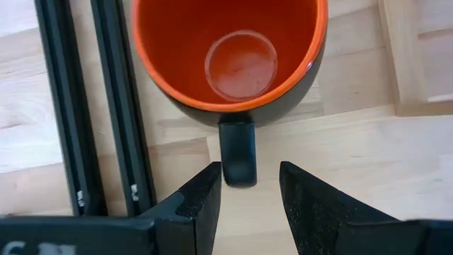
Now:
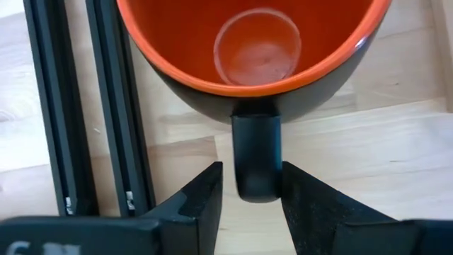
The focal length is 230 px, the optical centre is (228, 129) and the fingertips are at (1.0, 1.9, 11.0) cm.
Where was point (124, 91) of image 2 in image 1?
[128, 99]
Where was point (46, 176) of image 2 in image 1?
[58, 173]
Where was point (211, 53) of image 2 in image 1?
[203, 70]
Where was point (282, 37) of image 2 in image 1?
[261, 54]
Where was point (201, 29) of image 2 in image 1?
[194, 50]
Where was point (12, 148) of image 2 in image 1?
[26, 149]
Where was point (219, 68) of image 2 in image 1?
[210, 82]
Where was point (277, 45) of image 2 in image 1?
[257, 61]
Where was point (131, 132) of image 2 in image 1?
[134, 134]
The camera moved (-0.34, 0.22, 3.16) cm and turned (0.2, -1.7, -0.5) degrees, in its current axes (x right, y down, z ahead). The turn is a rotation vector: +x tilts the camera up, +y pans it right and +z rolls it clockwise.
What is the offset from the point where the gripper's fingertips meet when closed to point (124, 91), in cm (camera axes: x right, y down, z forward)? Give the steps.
In image 1: (128, 99)
Lens distortion: small
With the camera's turn undone = (128, 99) rotated by (-0.2, 1.7, 0.5) degrees = (136, 99)
Shift in x = 136 - 124 = 12 px
Pixels from centre = 136 - 228 = -92 px
Depth = (focal length * move right - pixels from centre * move ahead) / shift = (230 * (-0.34) - (-92) * 3.16) / 12 = (-78.2 - (-290.72)) / 12 = 212.52 / 12 = 17.7 cm
Right of the camera = (x - centre x) * depth / focal length = (124 - 228) * 17.7 / 230 = -8.0 cm
Down from the camera = (y - centre y) * depth / focal length = (91 - 129) * 17.7 / 230 = -2.9 cm
Offset = (right, down, depth) - fingertips = (-8.0, -2.9, 17.7) - (1.0, 1.9, 11.0) = (-9.0, -4.8, 6.7) cm
Would closing now pinch that exact spot? no
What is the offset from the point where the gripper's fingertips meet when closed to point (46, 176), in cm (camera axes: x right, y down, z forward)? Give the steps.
In image 1: (58, 173)
Lens distortion: small
With the camera's turn undone = (58, 173) rotated by (-0.2, 1.7, 0.5) degrees = (68, 171)
Shift in x = 68 - 46 = 22 px
Pixels from centre = 68 - 228 = -160 px
Depth = (focal length * move right - pixels from centre * move ahead) / shift = (230 * (-0.34) - (-160) * 3.16) / 22 = (-78.2 - (-505.6)) / 22 = 427.4 / 22 = 19.4 cm
Right of the camera: about -15.6 cm
Down from the camera: about 4.0 cm
Offset = (right, down, depth) - fingertips = (-15.6, 4.0, 19.4) - (1.0, 1.9, 11.0) = (-16.6, 2.1, 8.4) cm
Would closing now pinch that exact spot? no
